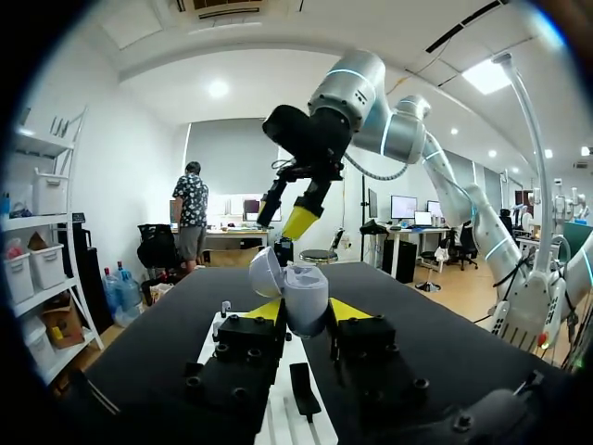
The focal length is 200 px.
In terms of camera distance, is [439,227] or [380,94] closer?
[380,94]

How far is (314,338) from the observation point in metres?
0.287

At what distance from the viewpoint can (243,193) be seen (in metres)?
2.754

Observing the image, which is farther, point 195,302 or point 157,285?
point 157,285

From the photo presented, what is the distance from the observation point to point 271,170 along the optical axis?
9.212 ft

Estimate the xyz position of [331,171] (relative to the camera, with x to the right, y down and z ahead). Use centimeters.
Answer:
(3.0, -6.6, 22.4)

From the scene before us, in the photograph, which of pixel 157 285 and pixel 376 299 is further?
pixel 157 285

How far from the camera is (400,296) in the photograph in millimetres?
431

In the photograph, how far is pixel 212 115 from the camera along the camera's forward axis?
2.413 metres

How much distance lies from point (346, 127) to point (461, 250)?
3.547 m

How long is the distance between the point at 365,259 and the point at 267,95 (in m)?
2.791

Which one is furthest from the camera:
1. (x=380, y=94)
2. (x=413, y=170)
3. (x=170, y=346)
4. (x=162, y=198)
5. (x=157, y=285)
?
(x=413, y=170)

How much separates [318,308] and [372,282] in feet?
1.617

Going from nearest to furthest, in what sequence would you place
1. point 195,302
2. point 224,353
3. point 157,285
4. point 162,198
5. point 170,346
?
1. point 224,353
2. point 170,346
3. point 195,302
4. point 157,285
5. point 162,198

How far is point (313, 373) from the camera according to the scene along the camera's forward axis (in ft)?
0.674

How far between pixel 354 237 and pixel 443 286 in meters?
1.592

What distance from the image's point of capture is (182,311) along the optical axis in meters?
0.335

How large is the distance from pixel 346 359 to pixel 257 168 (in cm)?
295.3

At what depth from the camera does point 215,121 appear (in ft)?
8.578

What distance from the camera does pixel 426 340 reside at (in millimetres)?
241

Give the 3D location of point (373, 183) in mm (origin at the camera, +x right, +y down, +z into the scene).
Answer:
(1123, -714, 3031)

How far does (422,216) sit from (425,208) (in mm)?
757

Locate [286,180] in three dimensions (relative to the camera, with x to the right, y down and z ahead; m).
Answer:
(-0.030, -0.073, 0.304)
